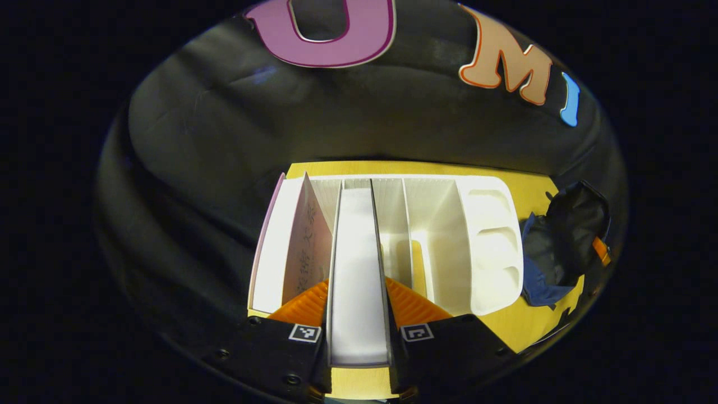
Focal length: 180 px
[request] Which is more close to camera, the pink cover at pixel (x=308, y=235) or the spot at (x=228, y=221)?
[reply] the pink cover at pixel (x=308, y=235)
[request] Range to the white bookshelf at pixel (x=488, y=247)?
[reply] approximately 21cm
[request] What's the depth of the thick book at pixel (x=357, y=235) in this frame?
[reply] approximately 16cm
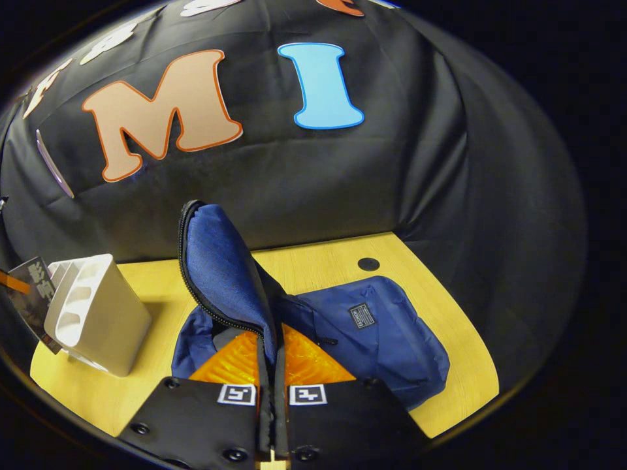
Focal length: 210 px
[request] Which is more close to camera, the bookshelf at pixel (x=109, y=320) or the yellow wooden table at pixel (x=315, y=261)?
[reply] the bookshelf
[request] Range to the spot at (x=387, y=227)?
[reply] approximately 59cm
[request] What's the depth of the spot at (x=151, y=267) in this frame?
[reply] approximately 48cm
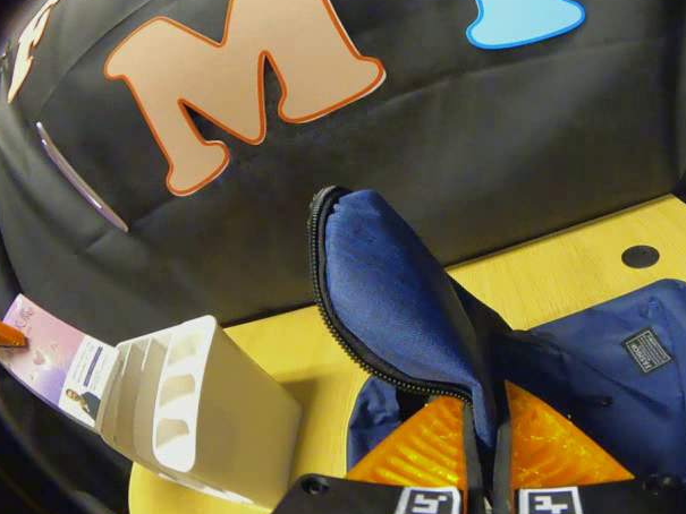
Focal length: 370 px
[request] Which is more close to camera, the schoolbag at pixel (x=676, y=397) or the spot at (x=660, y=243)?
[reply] the schoolbag at pixel (x=676, y=397)
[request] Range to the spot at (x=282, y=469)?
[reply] approximately 35cm
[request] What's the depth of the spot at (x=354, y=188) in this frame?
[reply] approximately 48cm
